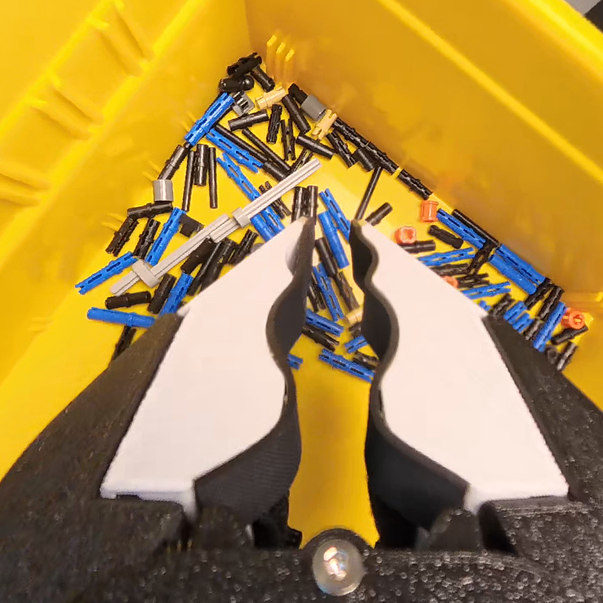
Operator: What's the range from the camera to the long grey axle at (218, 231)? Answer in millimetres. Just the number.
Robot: 175
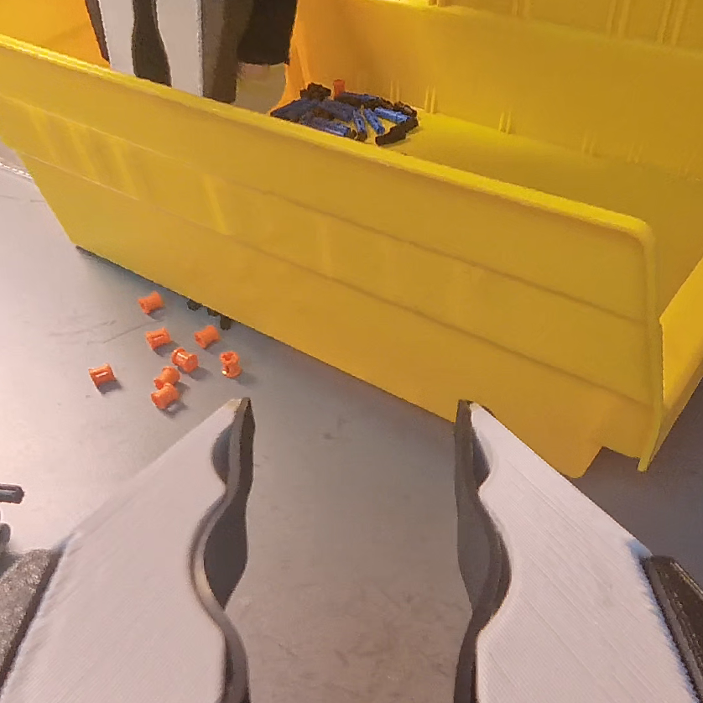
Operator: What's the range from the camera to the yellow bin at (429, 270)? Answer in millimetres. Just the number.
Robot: 189
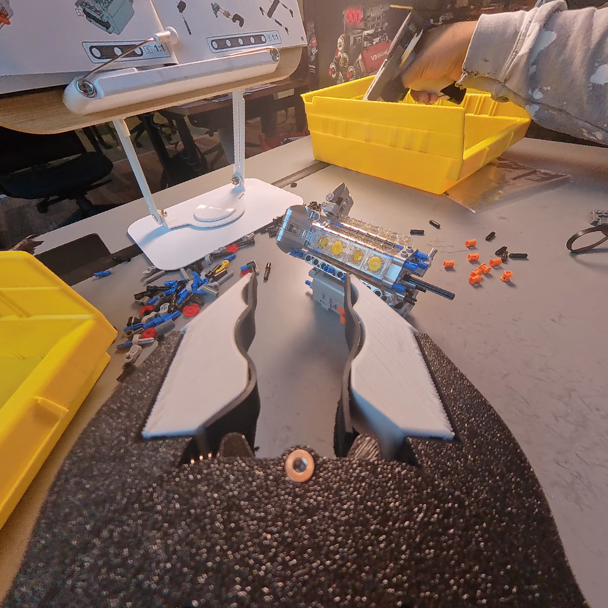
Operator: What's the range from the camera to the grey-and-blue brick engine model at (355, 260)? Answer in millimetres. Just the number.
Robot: 185
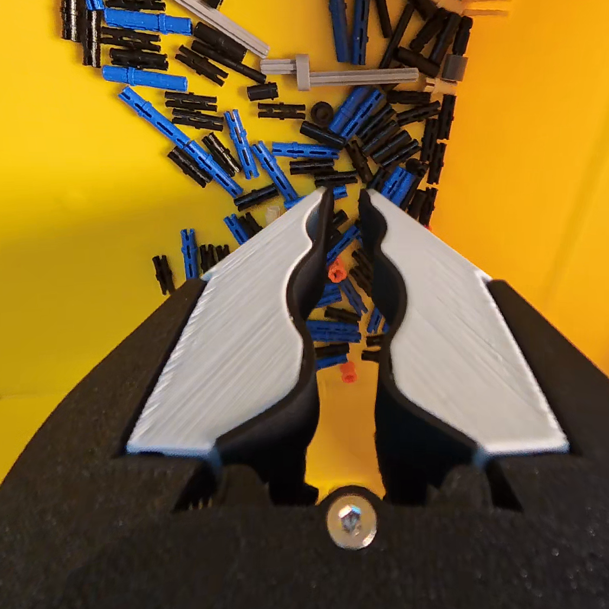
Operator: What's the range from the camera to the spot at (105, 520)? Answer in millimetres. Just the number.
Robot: 63
